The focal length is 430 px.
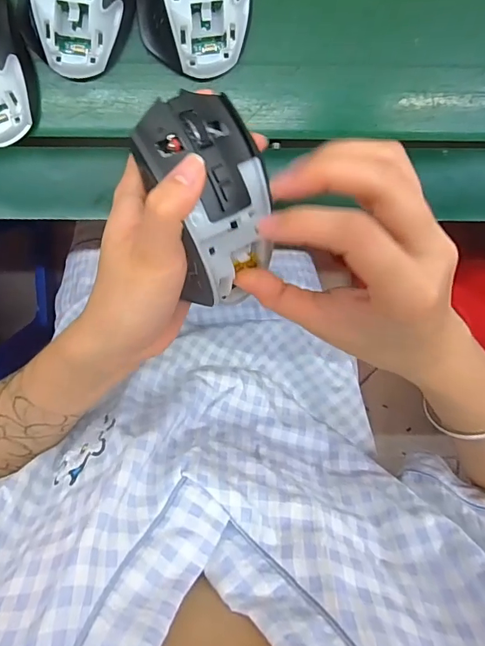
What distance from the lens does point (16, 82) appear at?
23.2cm

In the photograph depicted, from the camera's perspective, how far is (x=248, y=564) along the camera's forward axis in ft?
0.876

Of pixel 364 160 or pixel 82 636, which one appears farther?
pixel 82 636

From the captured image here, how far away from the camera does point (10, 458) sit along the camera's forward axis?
0.312 meters

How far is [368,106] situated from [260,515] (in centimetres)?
27.4

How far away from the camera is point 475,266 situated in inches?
29.53

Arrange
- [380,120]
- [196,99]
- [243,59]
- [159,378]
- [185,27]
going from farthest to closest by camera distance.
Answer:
[159,378] > [380,120] > [243,59] > [185,27] > [196,99]

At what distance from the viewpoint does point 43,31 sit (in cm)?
22.1

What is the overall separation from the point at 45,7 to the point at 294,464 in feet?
1.143

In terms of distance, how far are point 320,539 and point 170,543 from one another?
8.2 cm

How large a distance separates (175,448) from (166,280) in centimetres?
15.9

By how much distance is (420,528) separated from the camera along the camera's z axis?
0.996 feet

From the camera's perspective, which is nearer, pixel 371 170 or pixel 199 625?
pixel 371 170

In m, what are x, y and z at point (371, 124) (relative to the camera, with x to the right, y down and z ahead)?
(0.089, -0.145, 0.301)

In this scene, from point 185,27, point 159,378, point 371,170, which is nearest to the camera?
point 371,170

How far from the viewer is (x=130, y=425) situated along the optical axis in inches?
11.95

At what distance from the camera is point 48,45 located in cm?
22.9

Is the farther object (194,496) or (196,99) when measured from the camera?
(194,496)

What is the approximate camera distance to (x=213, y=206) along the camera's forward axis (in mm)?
197

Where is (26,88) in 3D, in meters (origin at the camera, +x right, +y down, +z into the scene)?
(-0.141, -0.153, 0.238)

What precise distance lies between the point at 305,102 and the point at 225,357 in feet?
0.793

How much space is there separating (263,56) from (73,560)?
0.316 m

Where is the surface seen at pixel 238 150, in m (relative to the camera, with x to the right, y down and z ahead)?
(-0.003, -0.087, 0.203)
